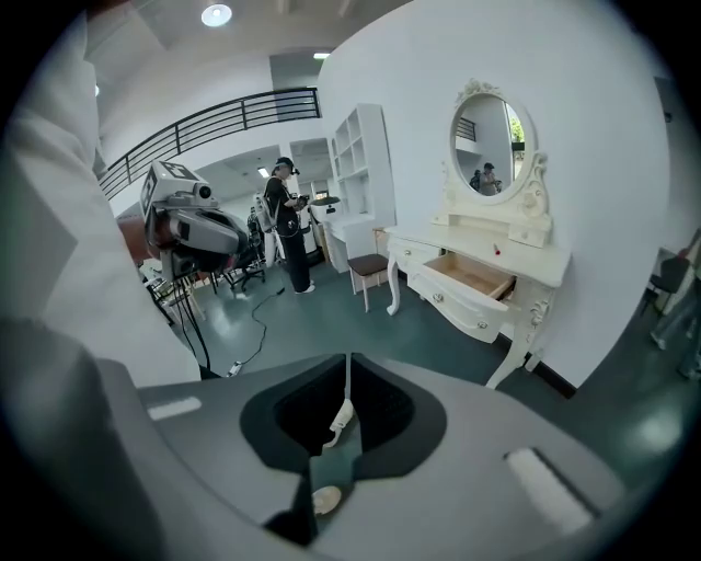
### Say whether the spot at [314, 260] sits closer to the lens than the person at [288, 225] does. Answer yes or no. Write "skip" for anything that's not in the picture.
No.

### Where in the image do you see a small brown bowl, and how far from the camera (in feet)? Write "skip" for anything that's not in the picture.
skip

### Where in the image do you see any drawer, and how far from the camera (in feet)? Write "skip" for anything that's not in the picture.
[470, 276], 2.2 ft

